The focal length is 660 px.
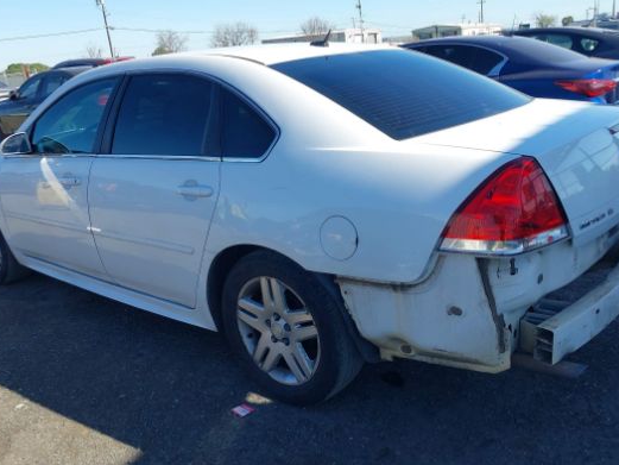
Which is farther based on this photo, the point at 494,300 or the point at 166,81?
the point at 166,81

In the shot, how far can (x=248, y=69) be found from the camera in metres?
3.22

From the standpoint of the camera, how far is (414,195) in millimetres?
2459

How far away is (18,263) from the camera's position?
5008 millimetres

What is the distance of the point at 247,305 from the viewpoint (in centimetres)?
314

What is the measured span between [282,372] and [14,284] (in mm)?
2973

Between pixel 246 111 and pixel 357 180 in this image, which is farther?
pixel 246 111

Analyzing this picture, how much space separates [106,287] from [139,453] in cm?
136

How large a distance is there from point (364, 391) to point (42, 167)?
2.47 meters

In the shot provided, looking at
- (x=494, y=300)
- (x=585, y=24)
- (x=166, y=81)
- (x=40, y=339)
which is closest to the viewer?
(x=494, y=300)

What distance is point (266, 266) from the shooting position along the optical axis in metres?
2.94

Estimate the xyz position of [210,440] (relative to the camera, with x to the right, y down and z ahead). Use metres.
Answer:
(-0.44, 0.93, 2.95)

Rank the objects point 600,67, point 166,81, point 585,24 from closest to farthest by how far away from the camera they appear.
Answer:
point 166,81 < point 600,67 < point 585,24

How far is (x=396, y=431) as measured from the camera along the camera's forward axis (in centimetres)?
291

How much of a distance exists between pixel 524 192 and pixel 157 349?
2.39 meters

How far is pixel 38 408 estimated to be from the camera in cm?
336

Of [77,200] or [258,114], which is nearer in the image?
[258,114]

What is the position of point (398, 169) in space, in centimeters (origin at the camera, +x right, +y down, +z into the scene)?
(34, -24, 255)

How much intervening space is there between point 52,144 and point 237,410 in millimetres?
2179

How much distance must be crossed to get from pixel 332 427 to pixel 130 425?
96 cm

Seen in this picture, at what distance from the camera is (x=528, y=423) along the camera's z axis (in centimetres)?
287

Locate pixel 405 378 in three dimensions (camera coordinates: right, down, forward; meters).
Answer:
(0.48, 0.73, 3.31)

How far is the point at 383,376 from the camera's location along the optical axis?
10.9 ft
